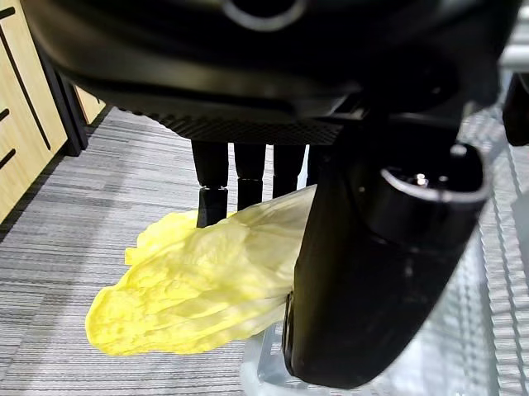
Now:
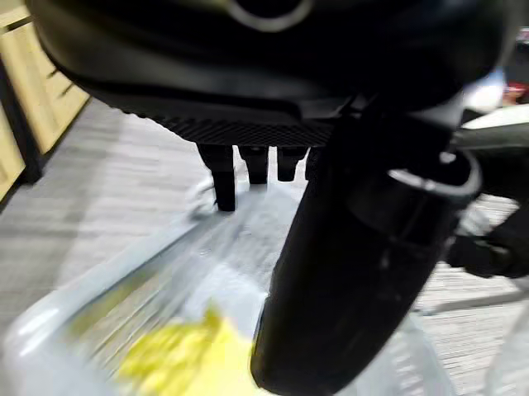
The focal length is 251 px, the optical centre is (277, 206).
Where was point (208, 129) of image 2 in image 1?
on the gripper
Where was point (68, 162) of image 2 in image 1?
[108, 135]
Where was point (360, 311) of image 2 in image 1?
on the gripper
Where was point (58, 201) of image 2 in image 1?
[97, 172]
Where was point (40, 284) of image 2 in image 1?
[76, 246]
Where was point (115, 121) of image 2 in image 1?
hidden
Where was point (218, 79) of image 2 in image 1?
on the gripper
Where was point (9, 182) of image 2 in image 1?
[52, 150]
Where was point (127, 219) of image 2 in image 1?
[159, 191]
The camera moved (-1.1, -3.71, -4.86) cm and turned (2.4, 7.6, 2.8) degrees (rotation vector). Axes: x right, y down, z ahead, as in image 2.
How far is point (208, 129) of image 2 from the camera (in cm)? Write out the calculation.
Match in image 1: it moves with the camera, so can't triangulate
Depth ≈ 7.3 cm
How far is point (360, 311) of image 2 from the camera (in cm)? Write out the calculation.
Match in image 1: it moves with the camera, so can't triangulate
Depth ≈ 6.5 cm
